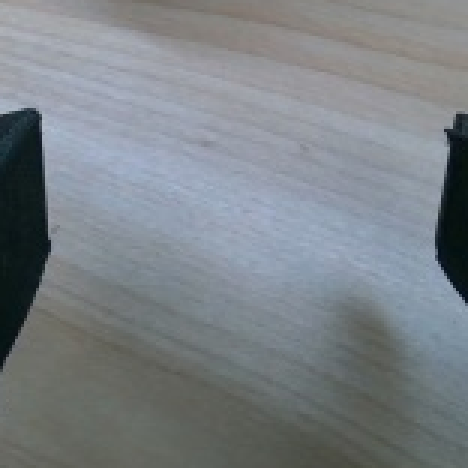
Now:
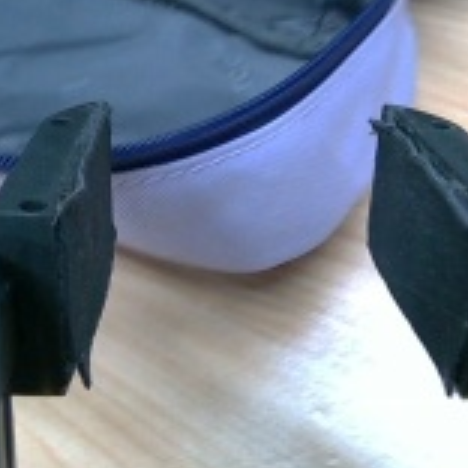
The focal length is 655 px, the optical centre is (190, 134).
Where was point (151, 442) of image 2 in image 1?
out of view
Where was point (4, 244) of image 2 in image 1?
on the gripper
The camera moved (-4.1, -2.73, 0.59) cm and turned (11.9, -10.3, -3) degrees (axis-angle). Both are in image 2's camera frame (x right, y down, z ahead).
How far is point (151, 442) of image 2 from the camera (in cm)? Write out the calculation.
Same point in image 1: out of view, so can't triangulate
Depth ~ 13.1 cm
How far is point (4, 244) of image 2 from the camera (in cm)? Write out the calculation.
Same point in image 1: it moves with the camera, so can't triangulate
Depth ~ 7.0 cm
